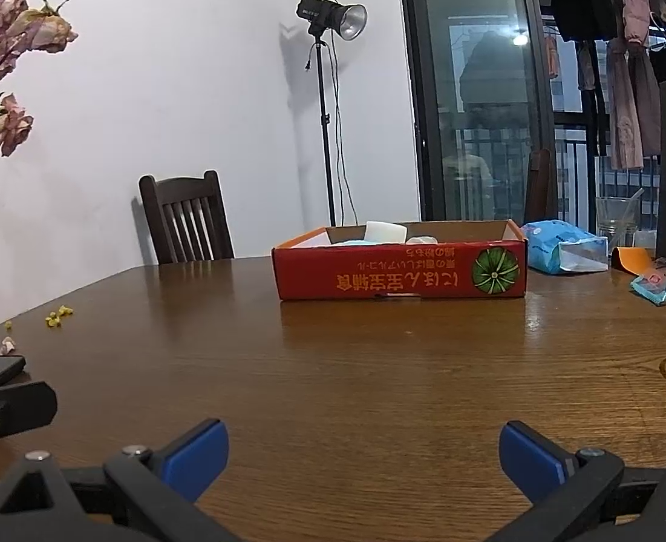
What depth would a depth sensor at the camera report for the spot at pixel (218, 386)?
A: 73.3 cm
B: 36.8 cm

B

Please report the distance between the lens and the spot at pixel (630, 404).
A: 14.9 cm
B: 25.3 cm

B

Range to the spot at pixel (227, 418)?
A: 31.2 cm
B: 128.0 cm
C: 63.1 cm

A

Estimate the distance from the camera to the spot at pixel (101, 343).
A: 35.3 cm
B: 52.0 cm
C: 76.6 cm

B

